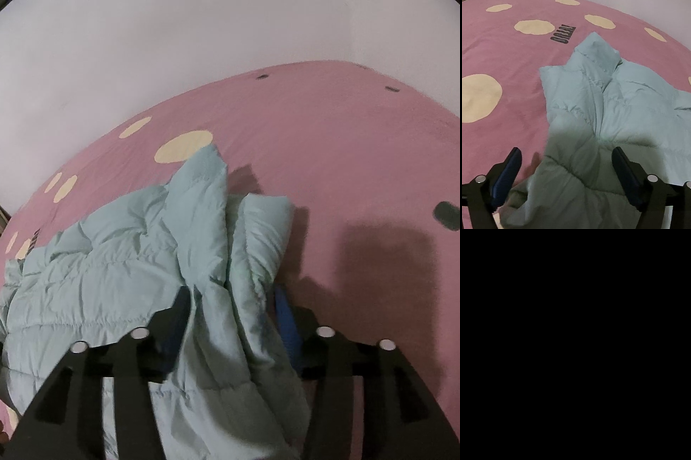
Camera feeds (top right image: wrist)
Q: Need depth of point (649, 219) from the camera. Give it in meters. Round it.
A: It's roughly 0.04 meters from the lens.
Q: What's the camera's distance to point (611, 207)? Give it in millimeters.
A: Roughly 110 millimeters from the viewpoint.
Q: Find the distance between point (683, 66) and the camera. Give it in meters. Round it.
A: Roughly 0.39 meters.
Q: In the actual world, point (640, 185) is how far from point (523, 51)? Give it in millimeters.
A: They're about 270 millimeters apart.
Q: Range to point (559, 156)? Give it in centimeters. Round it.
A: It's roughly 11 centimeters from the lens.
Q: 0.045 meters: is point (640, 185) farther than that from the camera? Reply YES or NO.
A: YES
